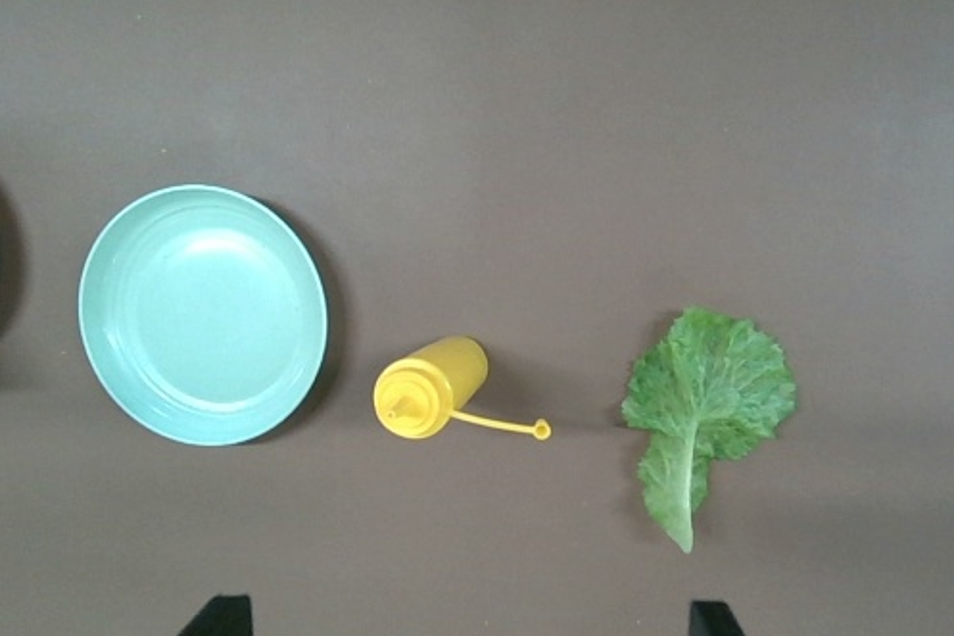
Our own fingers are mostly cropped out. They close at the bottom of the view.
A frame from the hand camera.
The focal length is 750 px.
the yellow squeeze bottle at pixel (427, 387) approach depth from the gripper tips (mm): 261
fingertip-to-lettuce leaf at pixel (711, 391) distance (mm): 401
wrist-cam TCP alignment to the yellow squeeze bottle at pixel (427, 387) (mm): left 43 / up 7
